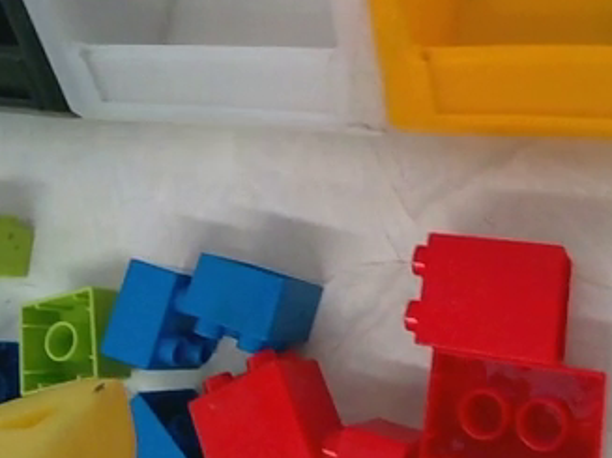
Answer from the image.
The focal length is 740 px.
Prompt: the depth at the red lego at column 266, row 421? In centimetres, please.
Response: Around 21.0 cm

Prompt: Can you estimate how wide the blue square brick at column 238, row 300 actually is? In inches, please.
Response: Around 0.9 in

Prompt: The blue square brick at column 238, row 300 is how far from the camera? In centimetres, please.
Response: Around 22.4 cm

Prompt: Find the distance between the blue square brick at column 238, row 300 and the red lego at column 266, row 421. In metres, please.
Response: Around 0.036 m

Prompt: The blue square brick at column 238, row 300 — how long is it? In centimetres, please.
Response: Around 4.3 cm

